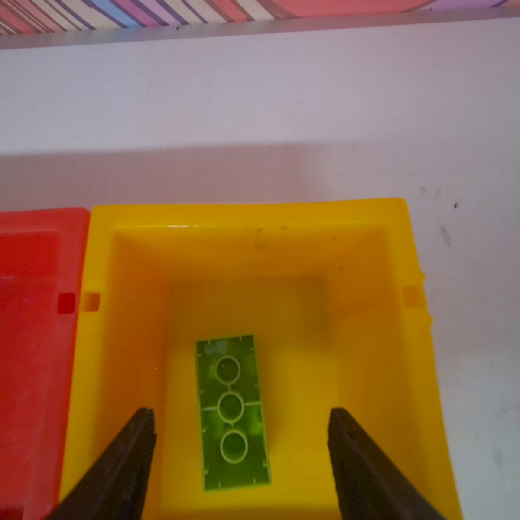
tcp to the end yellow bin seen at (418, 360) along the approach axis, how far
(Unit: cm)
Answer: Around 1.0 cm to go.
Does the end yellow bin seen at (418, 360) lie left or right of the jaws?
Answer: I'd say right.
